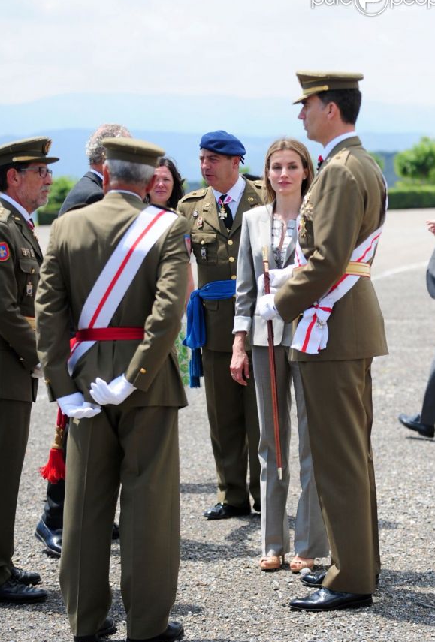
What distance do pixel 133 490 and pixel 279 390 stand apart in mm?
1325

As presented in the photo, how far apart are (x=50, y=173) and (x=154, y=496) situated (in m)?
1.70

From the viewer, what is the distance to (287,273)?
4.81m

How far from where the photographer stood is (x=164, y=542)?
13.0ft

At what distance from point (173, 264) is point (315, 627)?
5.45 ft

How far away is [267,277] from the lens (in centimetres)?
494

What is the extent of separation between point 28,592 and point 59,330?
4.59ft

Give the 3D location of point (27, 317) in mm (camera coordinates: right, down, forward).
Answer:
(-872, -17, 4566)

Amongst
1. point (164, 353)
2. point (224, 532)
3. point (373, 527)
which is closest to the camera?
point (164, 353)

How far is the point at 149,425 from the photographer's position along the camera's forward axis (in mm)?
3919

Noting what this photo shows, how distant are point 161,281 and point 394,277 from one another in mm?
16680

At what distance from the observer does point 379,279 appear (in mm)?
19753

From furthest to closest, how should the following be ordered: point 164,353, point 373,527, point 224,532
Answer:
point 224,532 > point 373,527 > point 164,353

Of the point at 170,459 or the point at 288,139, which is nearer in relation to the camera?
the point at 170,459

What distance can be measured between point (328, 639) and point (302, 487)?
998mm

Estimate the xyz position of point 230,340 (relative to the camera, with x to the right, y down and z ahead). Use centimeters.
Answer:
(8, 11, 584)

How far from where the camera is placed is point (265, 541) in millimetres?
4997

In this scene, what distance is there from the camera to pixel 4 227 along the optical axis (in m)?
4.46

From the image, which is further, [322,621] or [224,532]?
[224,532]

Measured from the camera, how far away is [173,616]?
438 cm

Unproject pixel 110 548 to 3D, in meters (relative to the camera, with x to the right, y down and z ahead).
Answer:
(-0.44, 0.93, 4.04)

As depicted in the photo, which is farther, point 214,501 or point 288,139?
point 214,501

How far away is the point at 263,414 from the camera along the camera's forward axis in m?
5.10
